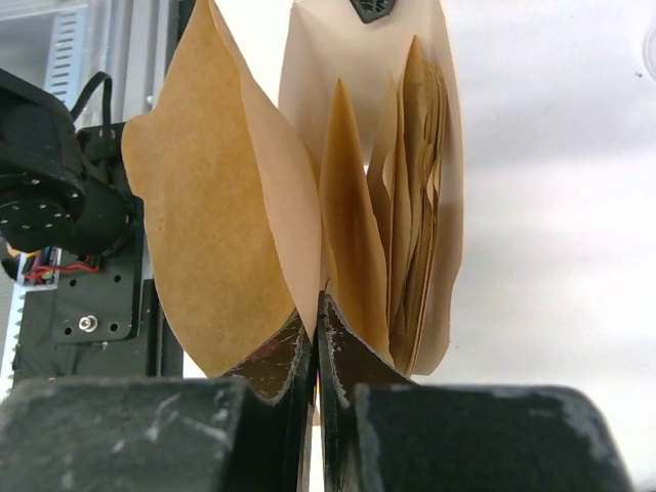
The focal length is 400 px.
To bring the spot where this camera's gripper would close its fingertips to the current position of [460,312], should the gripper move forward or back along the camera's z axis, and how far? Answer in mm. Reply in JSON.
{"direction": "forward", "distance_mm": 148}

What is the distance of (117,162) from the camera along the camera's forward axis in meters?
0.362

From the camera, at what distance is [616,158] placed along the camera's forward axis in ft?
1.026

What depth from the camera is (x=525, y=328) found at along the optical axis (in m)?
0.288

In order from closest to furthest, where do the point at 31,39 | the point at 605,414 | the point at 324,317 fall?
the point at 324,317 → the point at 605,414 → the point at 31,39

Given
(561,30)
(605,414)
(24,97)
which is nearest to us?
(24,97)

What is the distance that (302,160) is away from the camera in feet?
0.475

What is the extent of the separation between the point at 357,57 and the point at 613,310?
0.846ft

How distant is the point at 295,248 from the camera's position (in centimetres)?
12.9

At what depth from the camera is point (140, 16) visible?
0.417 metres

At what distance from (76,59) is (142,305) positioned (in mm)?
277

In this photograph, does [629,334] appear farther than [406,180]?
Yes

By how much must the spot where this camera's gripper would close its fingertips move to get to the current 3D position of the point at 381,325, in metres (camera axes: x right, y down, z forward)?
(0.026, 0.011, 0.017)

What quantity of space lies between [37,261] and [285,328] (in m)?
0.337

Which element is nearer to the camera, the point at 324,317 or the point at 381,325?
the point at 324,317

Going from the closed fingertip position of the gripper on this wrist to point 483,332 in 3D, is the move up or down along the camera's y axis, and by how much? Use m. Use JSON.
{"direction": "down", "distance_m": 0.040}

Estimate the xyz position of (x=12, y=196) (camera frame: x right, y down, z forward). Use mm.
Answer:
(-178, -30, 225)

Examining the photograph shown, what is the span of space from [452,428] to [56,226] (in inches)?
11.67

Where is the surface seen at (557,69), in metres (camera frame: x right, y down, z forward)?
(0.196, -0.154, 0.340)

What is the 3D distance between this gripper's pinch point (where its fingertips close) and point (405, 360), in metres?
0.059

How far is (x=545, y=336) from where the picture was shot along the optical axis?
0.285 meters

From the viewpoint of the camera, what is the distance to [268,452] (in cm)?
4.2

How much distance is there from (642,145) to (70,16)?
1.849 ft

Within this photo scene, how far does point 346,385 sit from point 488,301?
25.4 centimetres

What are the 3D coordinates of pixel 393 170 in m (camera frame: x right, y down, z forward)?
(0.025, -0.031, 0.156)

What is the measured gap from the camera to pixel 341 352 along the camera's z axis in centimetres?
9.2

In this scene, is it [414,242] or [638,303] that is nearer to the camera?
[414,242]
